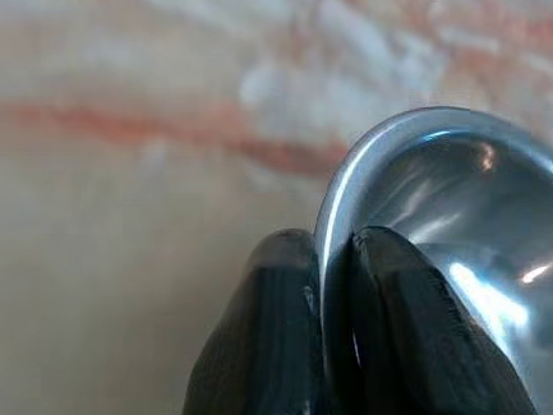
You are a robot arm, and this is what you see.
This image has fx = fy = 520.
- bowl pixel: [515, 291]
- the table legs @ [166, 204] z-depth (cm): Not found.
